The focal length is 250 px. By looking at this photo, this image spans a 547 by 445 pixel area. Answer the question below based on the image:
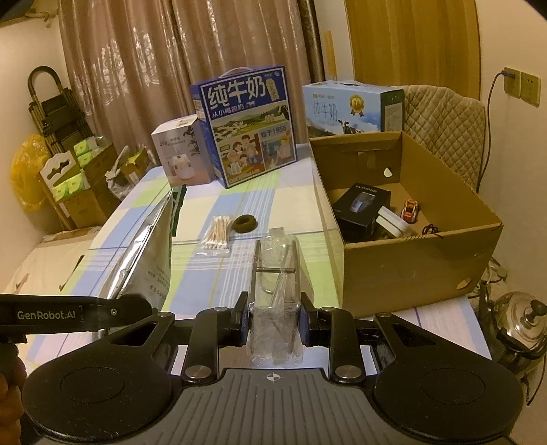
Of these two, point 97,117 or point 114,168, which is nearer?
point 114,168

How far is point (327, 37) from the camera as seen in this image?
2.793 feet

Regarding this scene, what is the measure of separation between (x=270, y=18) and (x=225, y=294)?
1.58m

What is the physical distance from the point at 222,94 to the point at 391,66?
21.49 inches

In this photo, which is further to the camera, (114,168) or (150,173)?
(114,168)

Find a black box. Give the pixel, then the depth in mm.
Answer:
[359,209], 423 mm

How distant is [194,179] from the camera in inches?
27.67

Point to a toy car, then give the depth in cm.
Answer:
(410,209), 44.4 cm

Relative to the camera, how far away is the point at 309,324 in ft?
0.31

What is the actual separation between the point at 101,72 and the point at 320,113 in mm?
1788

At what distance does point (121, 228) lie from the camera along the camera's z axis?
613 mm

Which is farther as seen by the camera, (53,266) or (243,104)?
(53,266)

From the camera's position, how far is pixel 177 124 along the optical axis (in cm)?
61.6

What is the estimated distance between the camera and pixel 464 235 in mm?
225

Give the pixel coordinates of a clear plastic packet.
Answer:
[277,294]

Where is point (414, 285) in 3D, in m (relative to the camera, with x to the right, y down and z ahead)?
(0.173, 0.059, 0.275)

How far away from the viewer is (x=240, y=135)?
601mm

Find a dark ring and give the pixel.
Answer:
[244,223]

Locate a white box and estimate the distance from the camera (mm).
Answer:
(393, 219), 376 mm

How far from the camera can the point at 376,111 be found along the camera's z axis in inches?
20.76

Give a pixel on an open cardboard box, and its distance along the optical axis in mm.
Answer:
[410,260], 247 mm

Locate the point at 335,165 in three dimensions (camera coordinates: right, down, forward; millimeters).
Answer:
(137, -155, 532)

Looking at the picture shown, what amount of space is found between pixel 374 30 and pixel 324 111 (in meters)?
0.34
